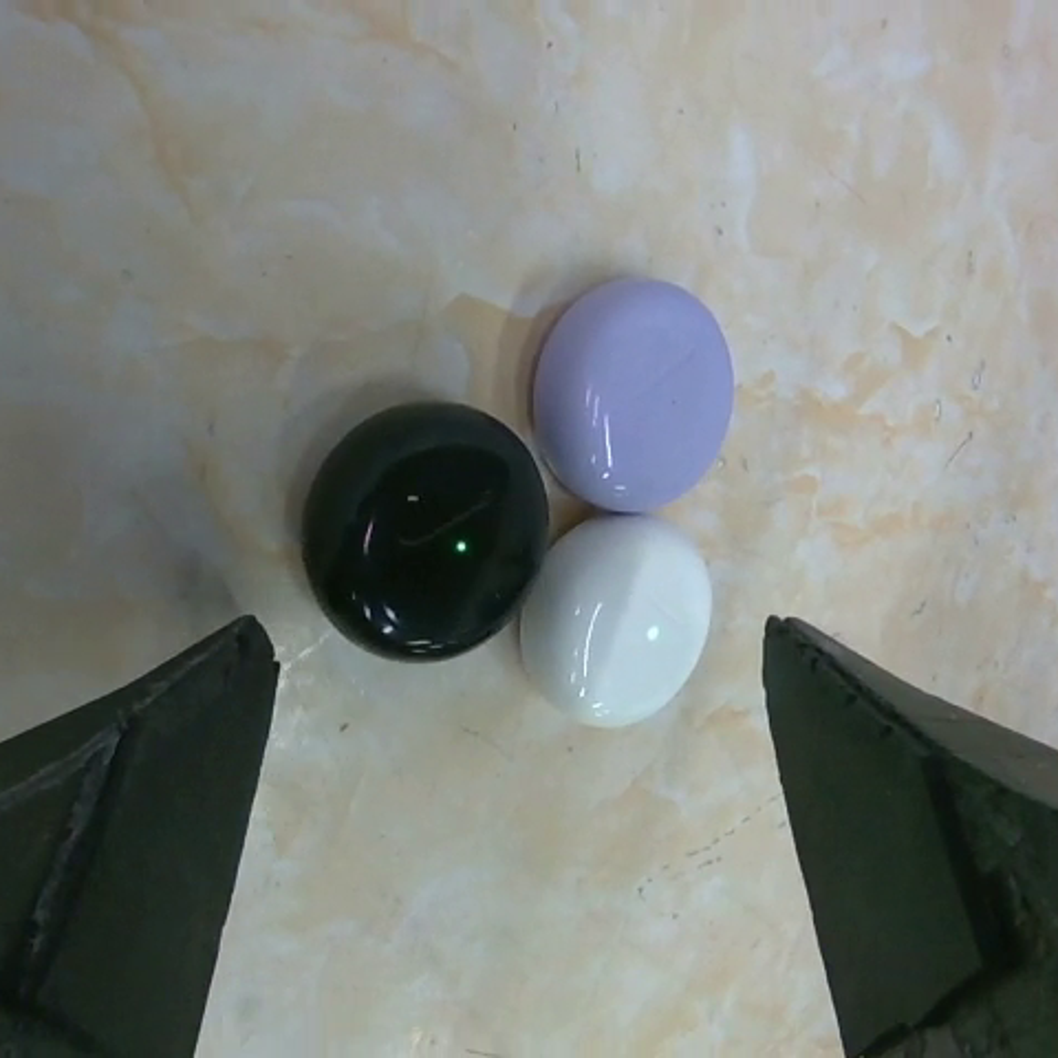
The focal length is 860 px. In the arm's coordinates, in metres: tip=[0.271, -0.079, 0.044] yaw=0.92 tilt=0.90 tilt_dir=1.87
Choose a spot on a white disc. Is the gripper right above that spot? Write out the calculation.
White disc: pixel (616, 622)
Where the gripper would land: (477, 622)
Error right in the picture ≈ 0.034 m
Error up in the picture ≈ -0.007 m
Picture right, in the arm's axes = (cos(yaw), sin(yaw)) = (cos(0.92), sin(0.92)) = (0.606, 0.796)
Picture up, in the arm's axes = (-sin(yaw), cos(yaw)) = (-0.796, 0.606)
Move = error right × picture right + error up × picture up = 0.034 × (0.606, 0.796) + (-0.007) × (-0.796, 0.606) = (0.026, 0.023) m
Target = tip + move = (0.271, -0.079) + (0.026, 0.023) = (0.297, -0.056) m
Distance to move = √(0.026² + 0.023²) = 0.035 m
Lined up (within 0.02 m)? 0.035 ≥ 0.02, so no
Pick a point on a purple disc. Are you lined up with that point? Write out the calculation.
Purple disc: pixel (633, 380)
Where the gripper would land: (477, 622)
Error right in the picture ≈ 0.036 m
Error up in the picture ≈ 0.044 m
Picture right, in the arm's axes = (cos(yaw), sin(yaw)) = (cos(0.92), sin(0.92)) = (0.606, 0.796)
Picture up, in the arm's axes = (-sin(yaw), cos(yaw)) = (-0.796, 0.606)
Move = error right × picture right + error up × picture up = 0.036 × (0.606, 0.796) + 0.044 × (-0.796, 0.606) = (-0.013, 0.055) m
Target = tip + move = (0.271, -0.079) + (-0.013, 0.055) = (0.258, -0.024) m
Distance to move = √((-0.013)² + 0.055²) = 0.057 m
Lined up (within 0.02 m)? 0.057 ≥ 0.02, so no
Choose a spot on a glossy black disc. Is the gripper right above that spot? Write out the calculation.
Glossy black disc: pixel (428, 508)
Where the gripper would land: (477, 622)
Error right in the picture ≈ -0.011 m
Error up in the picture ≈ 0.022 m
Picture right, in the arm's axes = (cos(yaw), sin(yaw)) = (cos(0.92), sin(0.92)) = (0.606, 0.796)
Picture up, in the arm's axes = (-sin(yaw), cos(yaw)) = (-0.796, 0.606)
Move = error right × picture right + error up × picture up = -0.011 × (0.606, 0.796) + 0.022 × (-0.796, 0.606) = (-0.024, 0.005) m
Target = tip + move = (0.271, -0.079) + (-0.024, 0.005) = (0.247, -0.074) m
Distance to move = √((-0.024)² + 0.005²) = 0.025 m
Lined up (within 0.02 m)? 0.025 ≥ 0.02, so no
